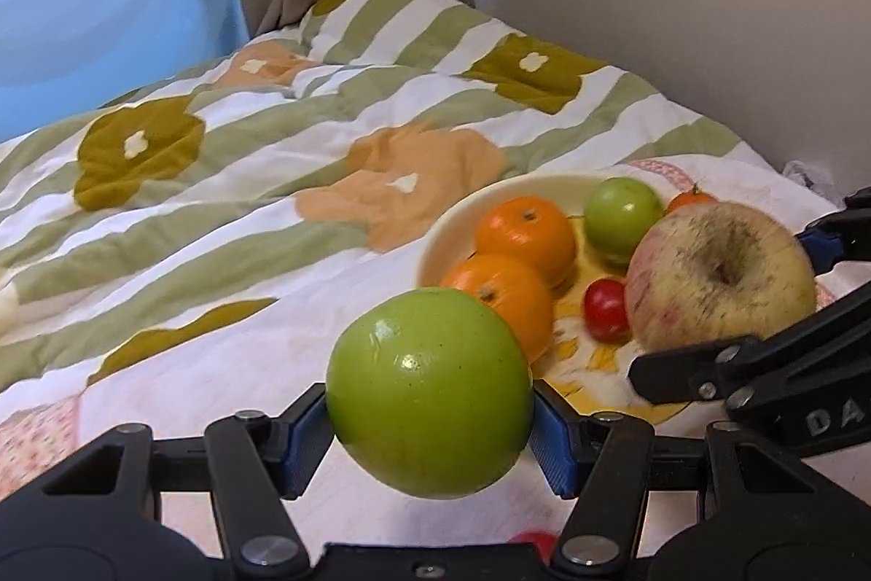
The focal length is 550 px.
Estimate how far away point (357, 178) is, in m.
0.736
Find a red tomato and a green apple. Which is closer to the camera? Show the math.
Red tomato: at (603, 306), depth ≈ 28.0 cm
Green apple: at (429, 385), depth ≈ 12.2 cm
Compare the depths: 12.2 < 28.0
Answer: green apple
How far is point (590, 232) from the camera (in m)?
0.317
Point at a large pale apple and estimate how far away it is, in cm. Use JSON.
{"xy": [713, 270], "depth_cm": 16.2}
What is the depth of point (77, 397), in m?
0.298
